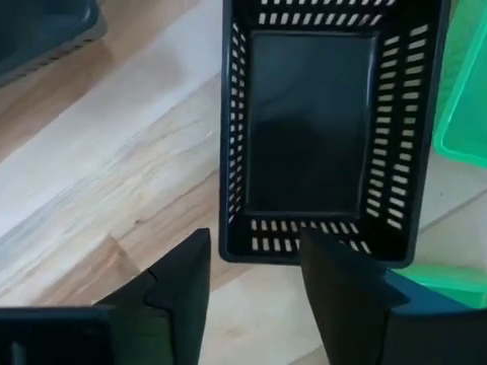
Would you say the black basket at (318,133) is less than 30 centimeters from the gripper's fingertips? yes
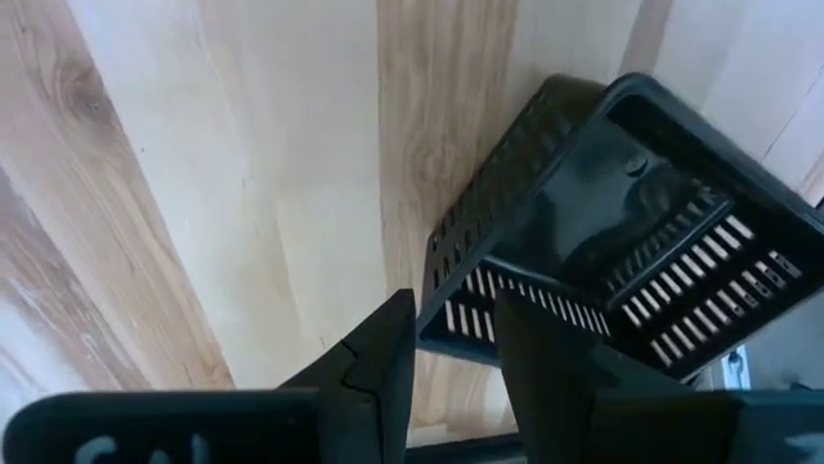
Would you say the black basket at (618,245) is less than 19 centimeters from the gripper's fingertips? yes
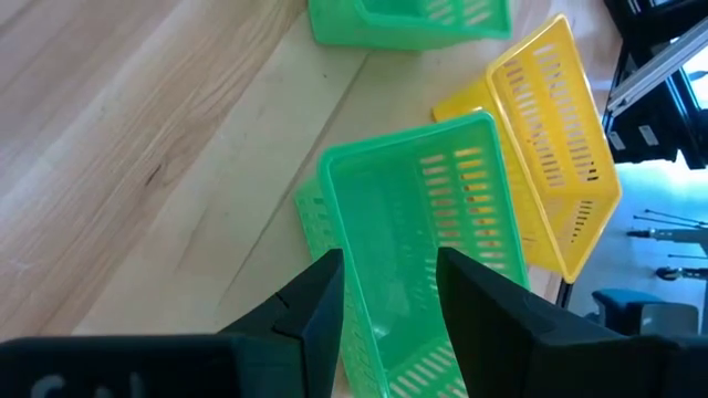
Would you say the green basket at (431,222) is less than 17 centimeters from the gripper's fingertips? yes
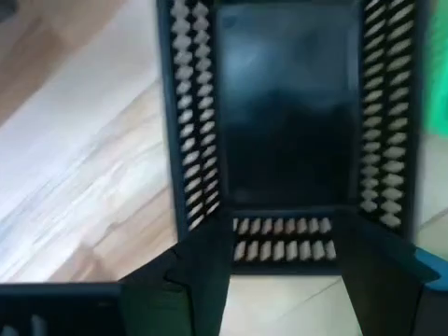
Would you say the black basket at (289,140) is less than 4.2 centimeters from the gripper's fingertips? no
